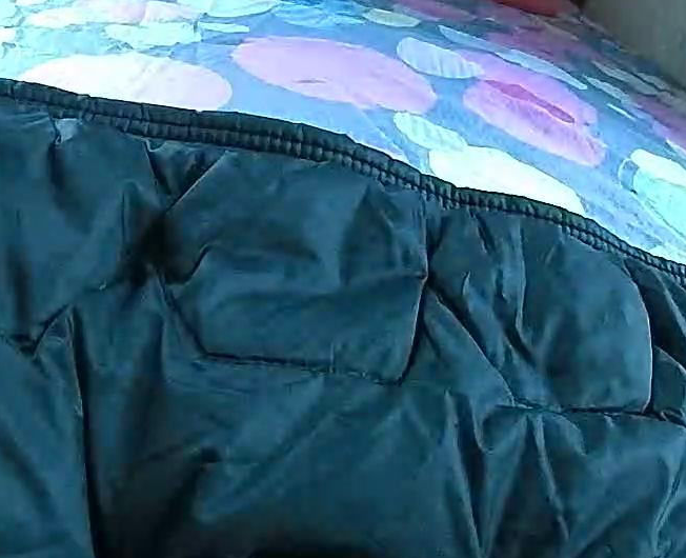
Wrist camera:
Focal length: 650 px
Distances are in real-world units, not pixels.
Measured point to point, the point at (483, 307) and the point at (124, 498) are 0.10 m apart.
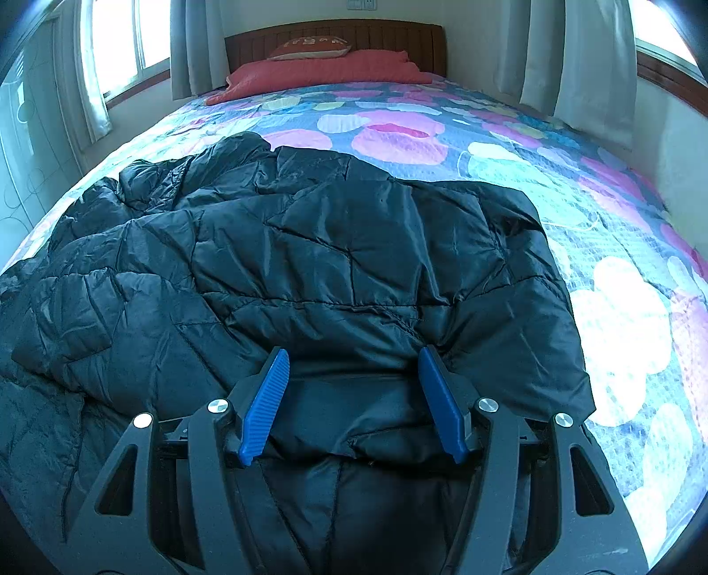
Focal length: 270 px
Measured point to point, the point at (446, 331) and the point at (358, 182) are 0.11 m apart.
